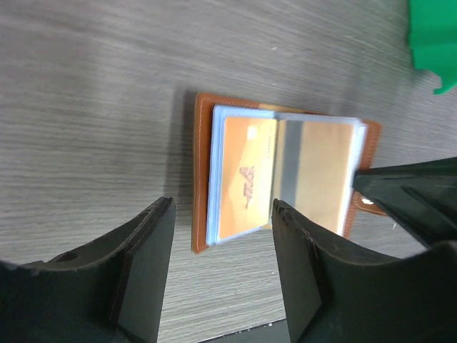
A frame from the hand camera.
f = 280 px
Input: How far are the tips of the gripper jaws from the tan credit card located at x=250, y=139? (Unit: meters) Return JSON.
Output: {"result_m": 0.067}
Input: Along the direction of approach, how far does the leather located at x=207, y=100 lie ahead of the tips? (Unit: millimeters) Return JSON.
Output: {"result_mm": 77}
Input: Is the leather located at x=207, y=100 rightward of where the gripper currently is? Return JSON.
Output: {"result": false}
